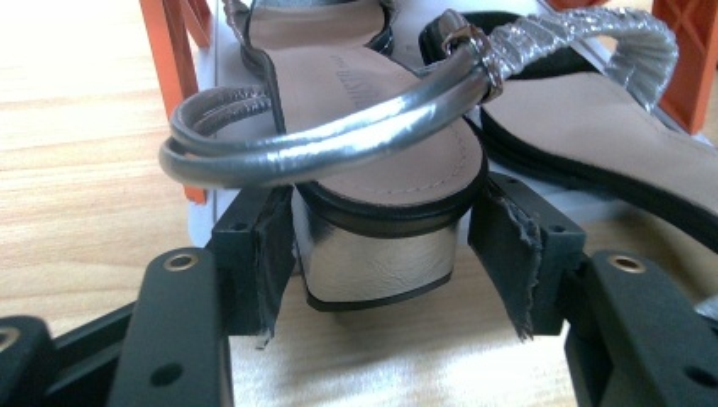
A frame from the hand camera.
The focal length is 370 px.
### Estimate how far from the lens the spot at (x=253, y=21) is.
Approx. 19.3 centimetres.

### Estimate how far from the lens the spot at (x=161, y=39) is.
Approx. 12.4 centimetres.

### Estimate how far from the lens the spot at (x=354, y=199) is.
Approx. 8.3 centimetres.

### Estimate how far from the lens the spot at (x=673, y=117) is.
Approx. 18.7 centimetres.

